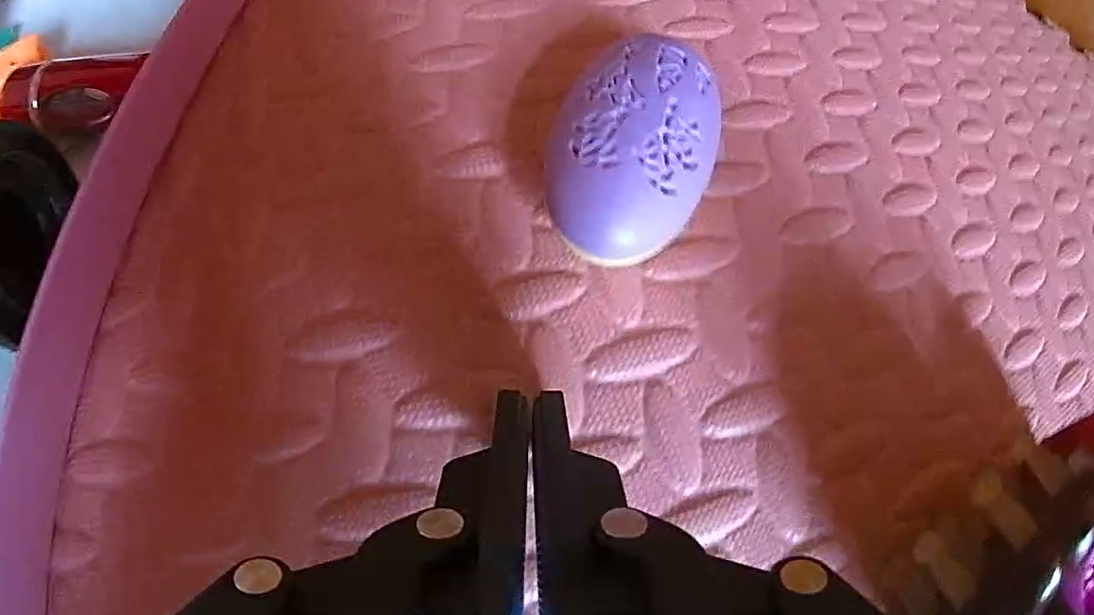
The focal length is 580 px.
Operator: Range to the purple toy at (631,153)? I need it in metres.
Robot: 0.127 m
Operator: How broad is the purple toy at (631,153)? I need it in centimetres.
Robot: 3.9 cm
